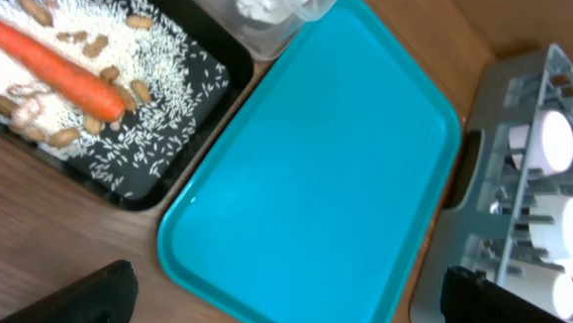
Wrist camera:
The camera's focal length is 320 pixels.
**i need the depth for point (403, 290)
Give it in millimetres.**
Around 443 millimetres.

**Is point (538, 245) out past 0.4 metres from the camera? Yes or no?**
Yes.

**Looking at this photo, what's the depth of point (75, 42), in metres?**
Around 0.276 metres.

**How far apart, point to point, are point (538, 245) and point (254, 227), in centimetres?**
Around 47.2 centimetres.

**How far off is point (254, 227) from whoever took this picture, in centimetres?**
Around 34.4 centimetres.

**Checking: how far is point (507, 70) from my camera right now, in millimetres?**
Around 552 millimetres.

